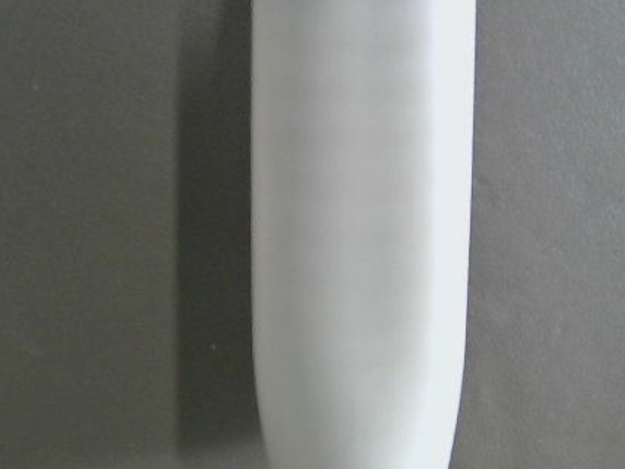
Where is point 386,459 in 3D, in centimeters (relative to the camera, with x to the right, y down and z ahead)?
(1.2, 3.7, 11.3)

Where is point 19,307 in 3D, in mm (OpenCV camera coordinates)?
(-77, 19, 177)

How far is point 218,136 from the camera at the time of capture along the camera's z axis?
0.180 m

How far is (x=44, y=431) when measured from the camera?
0.179m

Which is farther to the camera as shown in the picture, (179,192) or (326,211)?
(179,192)

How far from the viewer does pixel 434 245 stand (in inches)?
4.59

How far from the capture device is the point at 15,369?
178 millimetres

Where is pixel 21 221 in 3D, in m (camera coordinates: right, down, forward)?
(-0.077, -0.003, 0.177)

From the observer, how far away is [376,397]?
112 mm

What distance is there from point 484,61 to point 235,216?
0.079 metres

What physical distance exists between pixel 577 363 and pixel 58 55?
0.162 metres

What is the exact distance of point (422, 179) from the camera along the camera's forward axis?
0.116 metres

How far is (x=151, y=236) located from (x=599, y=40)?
13.2 cm

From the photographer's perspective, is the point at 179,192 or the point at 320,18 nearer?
the point at 320,18

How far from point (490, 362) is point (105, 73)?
0.422 ft

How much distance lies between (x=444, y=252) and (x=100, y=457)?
11.5 cm

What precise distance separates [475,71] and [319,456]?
0.380 ft

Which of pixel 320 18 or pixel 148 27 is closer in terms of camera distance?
pixel 320 18

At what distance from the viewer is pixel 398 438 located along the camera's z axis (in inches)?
4.45

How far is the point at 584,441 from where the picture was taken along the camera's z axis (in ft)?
0.623

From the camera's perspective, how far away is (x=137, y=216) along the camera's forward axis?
179 millimetres
